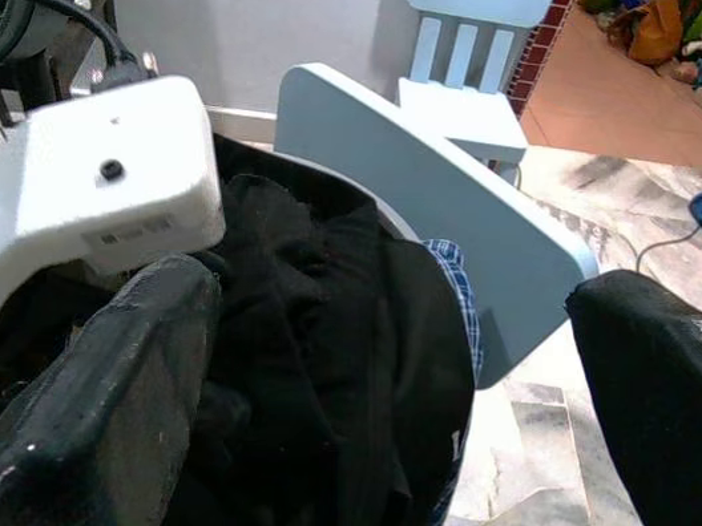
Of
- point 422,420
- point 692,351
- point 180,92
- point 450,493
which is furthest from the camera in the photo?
point 450,493

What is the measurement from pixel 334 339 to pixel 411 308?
73 millimetres

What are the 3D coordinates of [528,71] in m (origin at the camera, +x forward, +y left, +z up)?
(1.357, -0.444, 0.481)

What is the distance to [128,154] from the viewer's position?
131 mm

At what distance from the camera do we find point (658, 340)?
7.6 centimetres

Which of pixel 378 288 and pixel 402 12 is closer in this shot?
pixel 378 288

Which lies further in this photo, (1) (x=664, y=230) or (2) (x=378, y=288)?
(1) (x=664, y=230)

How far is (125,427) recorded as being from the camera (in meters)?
0.06

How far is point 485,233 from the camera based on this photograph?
406 mm

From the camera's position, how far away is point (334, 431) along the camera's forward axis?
0.26 m

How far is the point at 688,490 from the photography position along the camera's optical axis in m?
0.07

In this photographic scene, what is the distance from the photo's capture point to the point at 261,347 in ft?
0.78

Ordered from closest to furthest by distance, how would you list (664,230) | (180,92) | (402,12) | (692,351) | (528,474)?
(692,351) → (180,92) → (528,474) → (402,12) → (664,230)

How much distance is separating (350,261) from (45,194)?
0.676ft

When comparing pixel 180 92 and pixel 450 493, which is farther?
pixel 450 493

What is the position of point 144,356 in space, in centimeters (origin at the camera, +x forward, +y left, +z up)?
(6.8, 2.6, -1.2)

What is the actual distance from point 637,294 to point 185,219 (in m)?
0.10

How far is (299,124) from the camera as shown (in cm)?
53.2

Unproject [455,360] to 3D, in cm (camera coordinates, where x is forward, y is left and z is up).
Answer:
(34.2, -6.6, -6.2)

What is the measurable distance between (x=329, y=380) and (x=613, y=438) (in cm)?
19.5

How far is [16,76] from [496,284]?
599 millimetres

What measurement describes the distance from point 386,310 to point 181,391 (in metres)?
0.25

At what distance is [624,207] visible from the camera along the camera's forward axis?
1565mm
